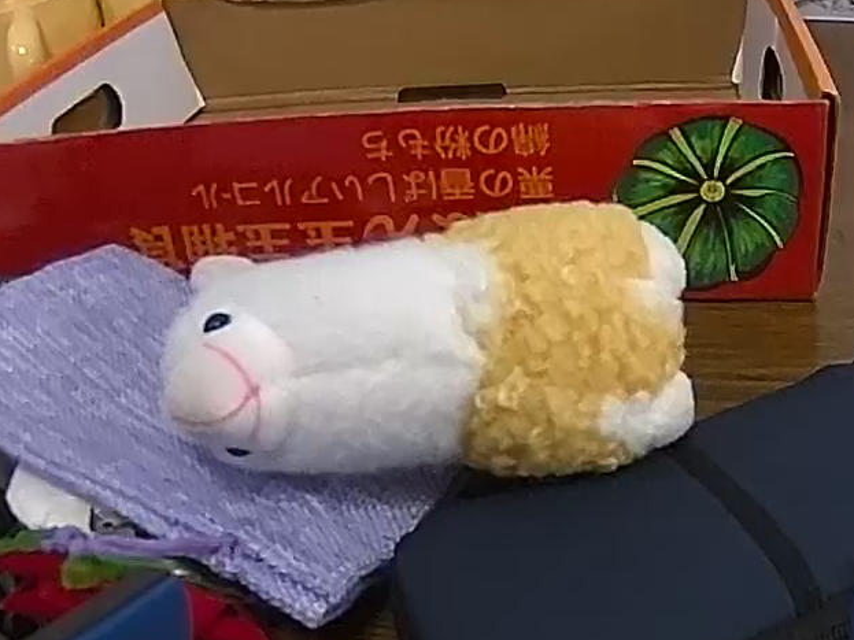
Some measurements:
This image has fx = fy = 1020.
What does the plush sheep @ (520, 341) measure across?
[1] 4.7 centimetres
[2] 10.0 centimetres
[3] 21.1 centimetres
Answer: 1
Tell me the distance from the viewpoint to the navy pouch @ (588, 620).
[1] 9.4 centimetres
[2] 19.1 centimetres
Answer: 2
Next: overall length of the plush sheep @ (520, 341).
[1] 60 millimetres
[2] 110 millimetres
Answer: 2
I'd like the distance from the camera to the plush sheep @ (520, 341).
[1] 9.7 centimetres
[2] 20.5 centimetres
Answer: 2
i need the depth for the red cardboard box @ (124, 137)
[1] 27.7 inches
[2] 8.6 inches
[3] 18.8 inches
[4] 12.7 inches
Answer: 4
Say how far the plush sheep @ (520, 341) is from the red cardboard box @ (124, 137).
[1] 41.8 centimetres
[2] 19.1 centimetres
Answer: 2
